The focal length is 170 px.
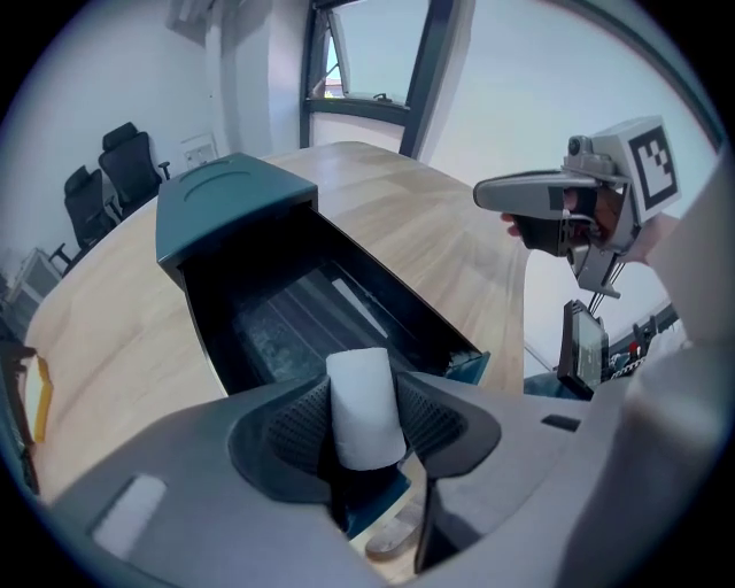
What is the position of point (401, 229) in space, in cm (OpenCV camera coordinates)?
(5.8, -11.3, 29.2)

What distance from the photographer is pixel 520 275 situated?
289 millimetres

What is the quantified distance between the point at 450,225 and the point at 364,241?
0.21 meters

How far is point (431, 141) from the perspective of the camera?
709 millimetres

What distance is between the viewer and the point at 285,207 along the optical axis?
173mm

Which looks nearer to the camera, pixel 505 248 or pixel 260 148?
pixel 505 248

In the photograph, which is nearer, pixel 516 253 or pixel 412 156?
pixel 516 253

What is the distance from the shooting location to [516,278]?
27.9 cm

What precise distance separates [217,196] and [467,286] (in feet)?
1.20

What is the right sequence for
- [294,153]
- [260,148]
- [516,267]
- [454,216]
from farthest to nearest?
[260,148] → [294,153] → [454,216] → [516,267]

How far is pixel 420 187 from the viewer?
0.43 metres

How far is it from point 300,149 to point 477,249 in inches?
25.97

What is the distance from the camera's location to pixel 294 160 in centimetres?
42.6

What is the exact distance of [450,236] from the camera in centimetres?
31.2

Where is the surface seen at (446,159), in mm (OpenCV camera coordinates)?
(406, -702, 727)

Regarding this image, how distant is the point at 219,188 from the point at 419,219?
338 mm

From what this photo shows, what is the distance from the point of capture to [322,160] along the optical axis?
443mm
